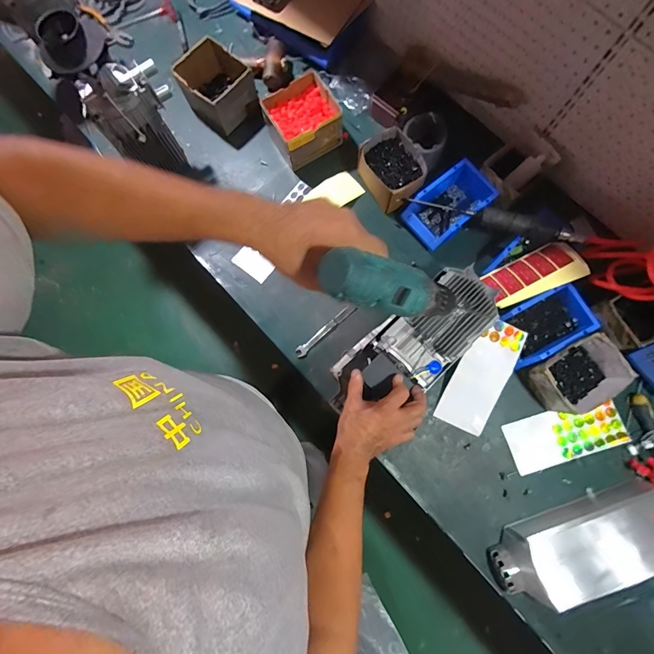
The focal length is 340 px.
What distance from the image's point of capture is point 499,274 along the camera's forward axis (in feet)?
2.43

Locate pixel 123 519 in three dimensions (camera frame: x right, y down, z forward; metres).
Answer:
(-0.109, 0.103, 0.184)

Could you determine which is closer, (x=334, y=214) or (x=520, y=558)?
(x=334, y=214)

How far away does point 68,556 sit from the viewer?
0.15 m

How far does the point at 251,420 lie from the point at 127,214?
0.23 metres

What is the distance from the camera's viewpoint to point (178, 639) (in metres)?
0.17

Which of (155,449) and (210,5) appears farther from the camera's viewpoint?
(210,5)

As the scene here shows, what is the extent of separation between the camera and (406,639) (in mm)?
1355

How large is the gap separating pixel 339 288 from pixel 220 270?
614 mm

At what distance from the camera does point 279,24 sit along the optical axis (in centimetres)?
86.1

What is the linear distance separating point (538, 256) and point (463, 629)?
4.774 ft

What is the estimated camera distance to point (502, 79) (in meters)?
0.74

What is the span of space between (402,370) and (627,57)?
635 millimetres

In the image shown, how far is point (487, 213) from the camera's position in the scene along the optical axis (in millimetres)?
726

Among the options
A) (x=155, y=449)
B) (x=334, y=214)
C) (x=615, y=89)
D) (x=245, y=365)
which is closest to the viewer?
(x=155, y=449)

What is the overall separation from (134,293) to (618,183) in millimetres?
1759

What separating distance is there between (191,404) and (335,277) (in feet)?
0.52

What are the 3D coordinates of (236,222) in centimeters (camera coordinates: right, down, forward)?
(-8.1, -9.4, 30.9)

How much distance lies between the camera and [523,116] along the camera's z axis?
30.02 inches

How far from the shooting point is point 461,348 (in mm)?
598

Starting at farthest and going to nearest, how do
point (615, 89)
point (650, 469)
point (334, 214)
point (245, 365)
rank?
point (245, 365) → point (650, 469) → point (615, 89) → point (334, 214)

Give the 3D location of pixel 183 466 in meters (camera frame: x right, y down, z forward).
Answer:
(-0.097, 0.094, 0.232)

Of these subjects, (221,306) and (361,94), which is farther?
(221,306)
